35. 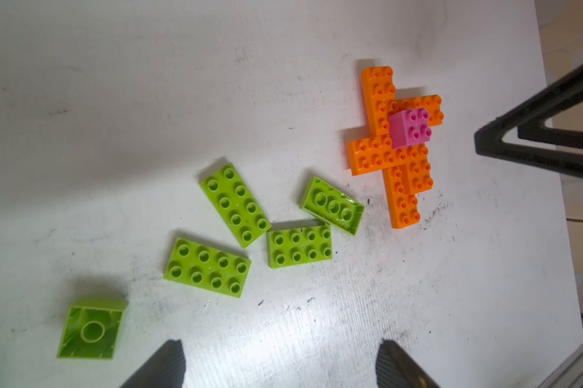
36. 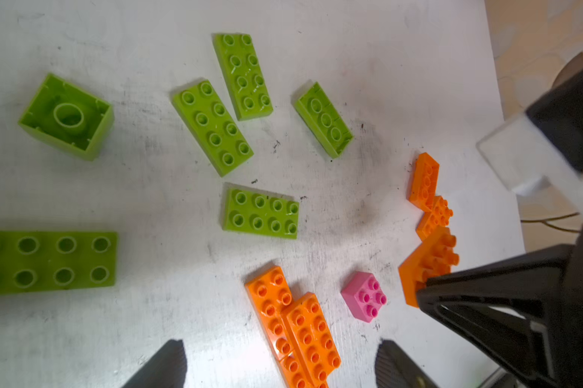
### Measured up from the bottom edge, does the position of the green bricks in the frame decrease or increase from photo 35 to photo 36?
Increase

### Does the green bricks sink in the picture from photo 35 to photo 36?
No

